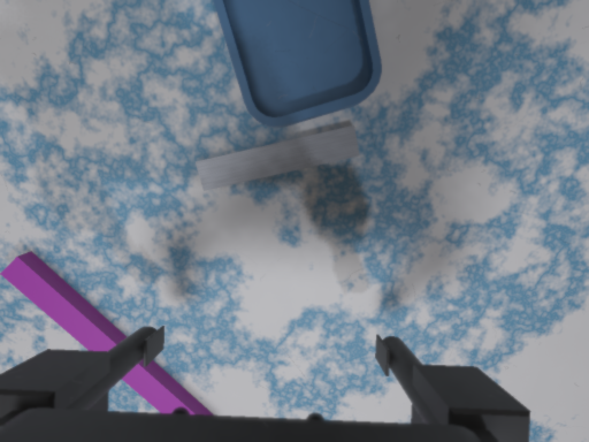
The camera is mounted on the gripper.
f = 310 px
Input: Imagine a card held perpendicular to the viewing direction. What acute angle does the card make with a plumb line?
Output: ~77 degrees.
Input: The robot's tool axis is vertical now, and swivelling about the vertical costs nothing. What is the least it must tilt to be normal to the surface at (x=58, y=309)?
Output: ~0 degrees.
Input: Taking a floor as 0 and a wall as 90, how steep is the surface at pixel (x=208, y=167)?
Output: ~0 degrees.
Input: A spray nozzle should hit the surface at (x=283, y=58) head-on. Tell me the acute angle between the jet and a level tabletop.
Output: ~90 degrees.
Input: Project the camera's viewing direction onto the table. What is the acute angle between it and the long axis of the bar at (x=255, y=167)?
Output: ~74 degrees.
